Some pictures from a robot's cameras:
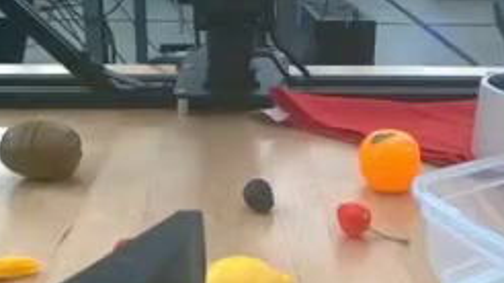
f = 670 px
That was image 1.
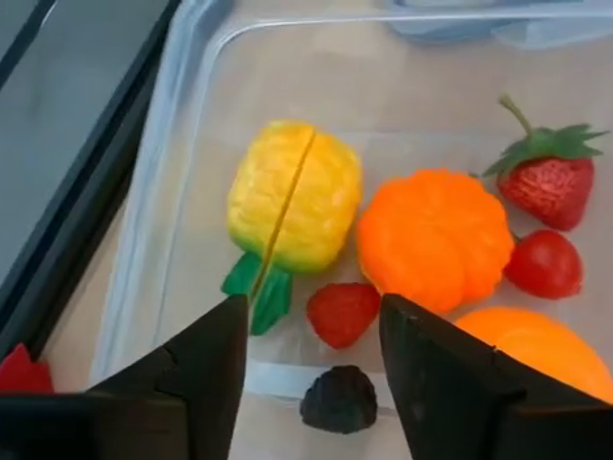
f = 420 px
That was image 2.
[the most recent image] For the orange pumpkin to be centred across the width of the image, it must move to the left.
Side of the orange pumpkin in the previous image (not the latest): right.
